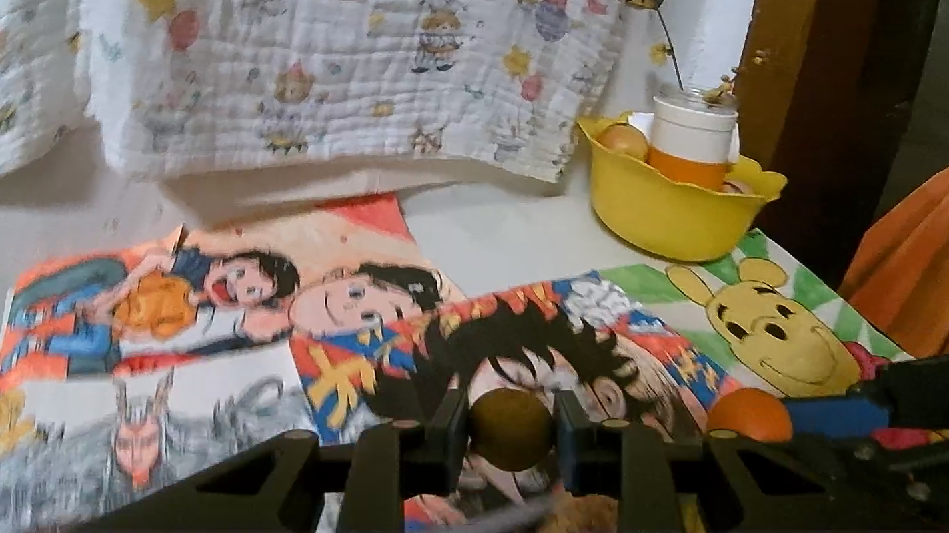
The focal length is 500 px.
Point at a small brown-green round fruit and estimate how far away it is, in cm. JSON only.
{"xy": [511, 427], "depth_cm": 13.4}
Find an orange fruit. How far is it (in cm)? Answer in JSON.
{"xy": [751, 412], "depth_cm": 15.8}
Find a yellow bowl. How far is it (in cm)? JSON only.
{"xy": [692, 222], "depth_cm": 43.3}
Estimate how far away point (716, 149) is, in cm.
43.1
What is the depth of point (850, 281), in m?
0.650
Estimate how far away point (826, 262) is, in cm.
68.4
